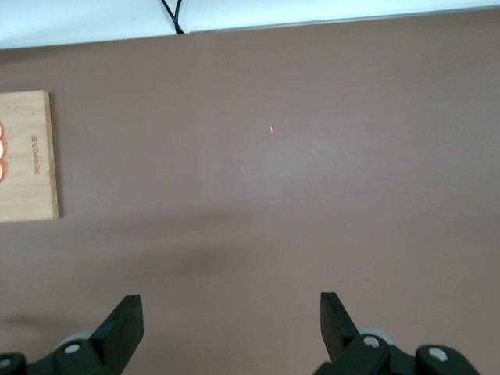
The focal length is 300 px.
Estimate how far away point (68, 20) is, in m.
0.57
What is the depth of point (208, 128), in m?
0.57
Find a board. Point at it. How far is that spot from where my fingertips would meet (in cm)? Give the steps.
Where the fingertips would meet: pixel (232, 298), depth ~ 16.4 cm
Board: pixel (28, 189), depth ~ 55.3 cm
Ahead = object depth - fingertip depth = 55.3 - 16.4 = 38.9 cm
Right of the fingertips ~ -40.2 cm
Down from the fingertips ~ -5.8 cm
Distance = sqrt(ahead**2 + right**2 + down**2) = sqrt(38.9**2 + (-40.2)**2 + (-5.8)**2) = 56.2 cm
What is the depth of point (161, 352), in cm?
57.4
